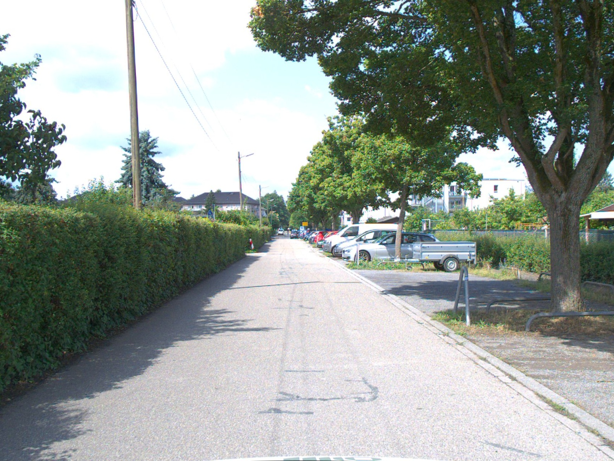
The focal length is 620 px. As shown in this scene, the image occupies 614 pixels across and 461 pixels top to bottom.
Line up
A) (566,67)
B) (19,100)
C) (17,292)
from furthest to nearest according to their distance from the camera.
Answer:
(566,67) → (19,100) → (17,292)

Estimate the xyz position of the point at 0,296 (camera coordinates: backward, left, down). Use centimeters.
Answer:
(-517, 257, 53)

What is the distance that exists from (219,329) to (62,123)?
3544 mm

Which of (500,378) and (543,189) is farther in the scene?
(543,189)

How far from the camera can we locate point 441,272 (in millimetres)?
22271

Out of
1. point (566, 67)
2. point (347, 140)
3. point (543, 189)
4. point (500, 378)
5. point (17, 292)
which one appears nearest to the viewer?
point (17, 292)

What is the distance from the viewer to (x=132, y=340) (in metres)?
8.33

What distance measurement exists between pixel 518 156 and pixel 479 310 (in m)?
2.71

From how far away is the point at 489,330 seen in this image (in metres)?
9.42

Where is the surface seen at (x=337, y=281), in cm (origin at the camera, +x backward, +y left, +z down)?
(-1852, -90, 143)

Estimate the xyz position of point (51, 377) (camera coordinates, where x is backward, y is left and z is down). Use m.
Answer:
(-6.22, 2.57, 1.41)

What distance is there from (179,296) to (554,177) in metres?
7.95

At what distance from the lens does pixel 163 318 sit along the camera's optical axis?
10.3m

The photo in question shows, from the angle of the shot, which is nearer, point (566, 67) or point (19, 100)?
point (19, 100)

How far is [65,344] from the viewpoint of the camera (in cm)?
715

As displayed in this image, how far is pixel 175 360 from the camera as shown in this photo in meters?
7.06

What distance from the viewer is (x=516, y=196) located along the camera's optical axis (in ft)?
147

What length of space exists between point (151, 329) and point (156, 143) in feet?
220

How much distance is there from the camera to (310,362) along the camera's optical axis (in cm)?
721

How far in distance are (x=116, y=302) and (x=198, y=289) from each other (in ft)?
19.8

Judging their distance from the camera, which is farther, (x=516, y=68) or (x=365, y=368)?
(x=516, y=68)

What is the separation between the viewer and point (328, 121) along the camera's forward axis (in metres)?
41.2

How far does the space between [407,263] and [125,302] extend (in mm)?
15709
